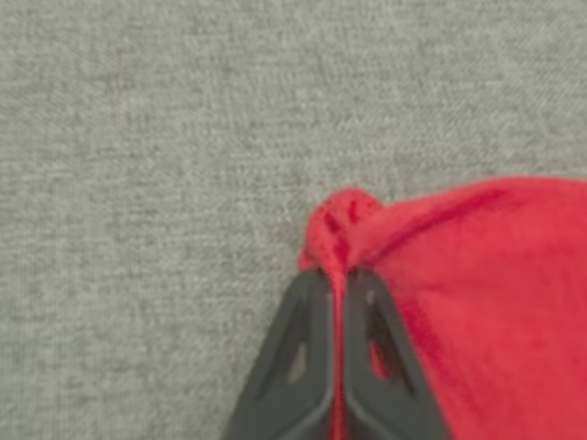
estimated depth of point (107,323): 96 mm.
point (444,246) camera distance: 104 mm.
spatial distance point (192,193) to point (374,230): 28 mm.
